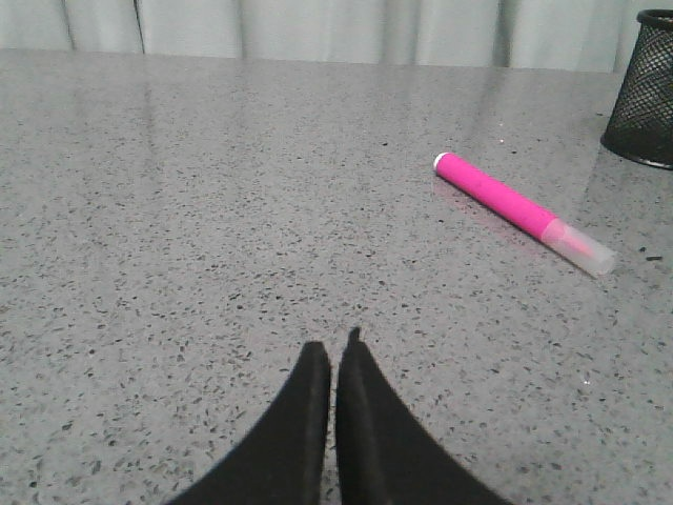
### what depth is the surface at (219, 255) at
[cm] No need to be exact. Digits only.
26

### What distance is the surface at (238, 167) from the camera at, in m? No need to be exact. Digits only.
0.34

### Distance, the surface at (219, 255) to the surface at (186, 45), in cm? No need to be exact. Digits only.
40

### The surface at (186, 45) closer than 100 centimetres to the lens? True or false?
True

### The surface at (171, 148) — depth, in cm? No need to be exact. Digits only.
36

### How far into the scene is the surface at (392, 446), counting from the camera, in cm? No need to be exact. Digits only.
7

